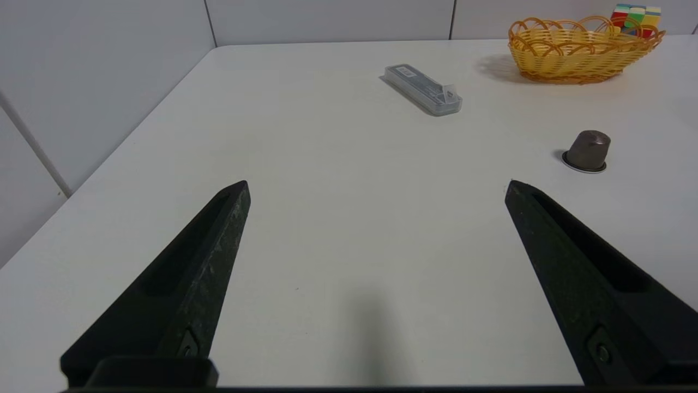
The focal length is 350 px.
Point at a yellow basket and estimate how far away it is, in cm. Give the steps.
Pixel: (575, 55)
Edges: (511, 51), (653, 48)
Apparent size = sqrt((653 - 511)^2 + (51 - 48)^2) = 142 px
Real size ≈ 16.6 cm
Distance = focal length * real size / apparent size = 350 * 16.6 / 142 = 40.9 cm
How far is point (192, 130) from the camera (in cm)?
38.4
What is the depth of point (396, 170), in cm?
31.9
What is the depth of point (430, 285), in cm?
22.6
